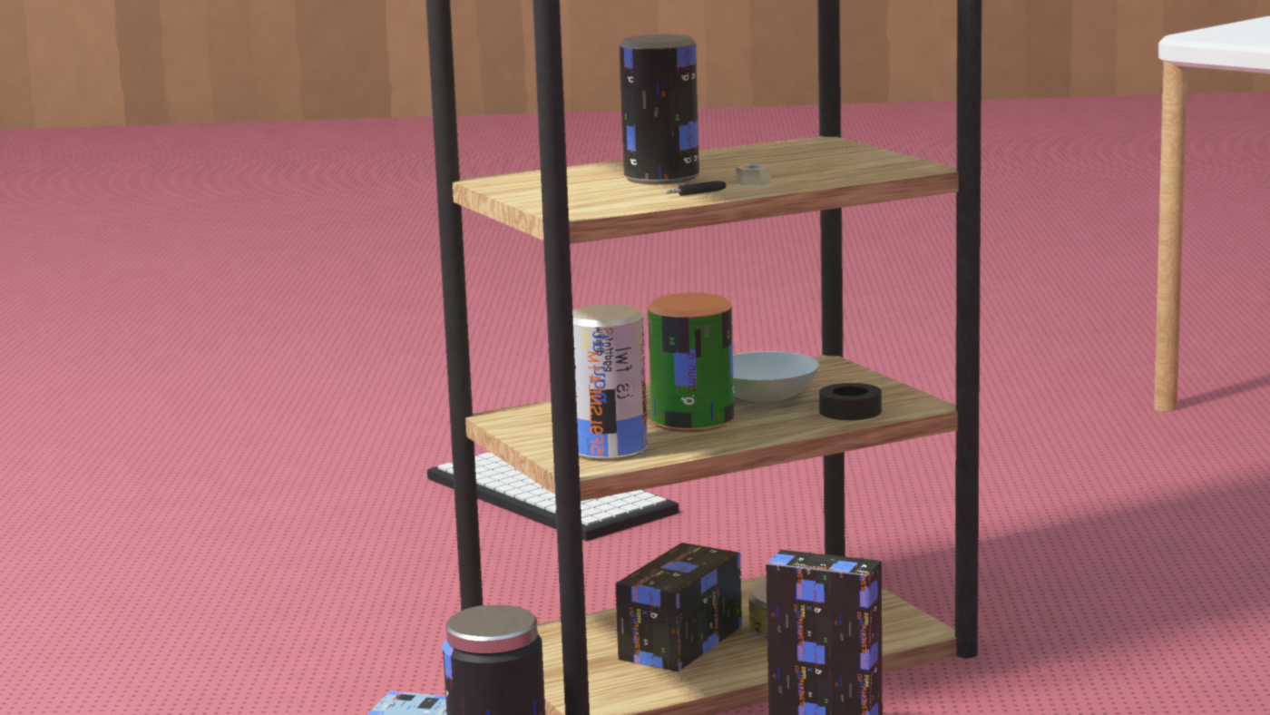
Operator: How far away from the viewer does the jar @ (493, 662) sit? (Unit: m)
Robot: 1.78 m
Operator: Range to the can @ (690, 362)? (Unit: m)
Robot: 1.94 m
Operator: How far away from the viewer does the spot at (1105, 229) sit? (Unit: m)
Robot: 3.83 m
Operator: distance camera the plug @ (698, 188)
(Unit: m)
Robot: 1.88 m
